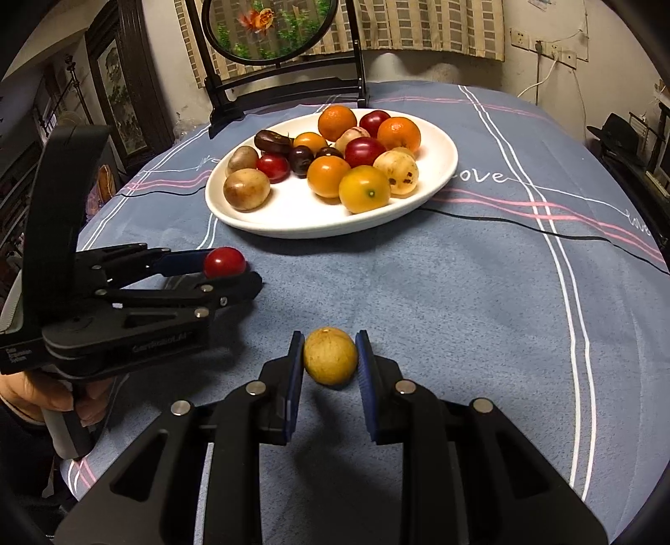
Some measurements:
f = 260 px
What's the distance from my viewpoint to the yellow-brown fruit at [330, 356]?
Answer:
10.2 centimetres
What's the distance from my viewpoint to the white plate at [292, 226]?
Answer:
16.0 centimetres
What's the distance from my viewpoint to the surface at [345, 463]?
Answer:
9.8 centimetres
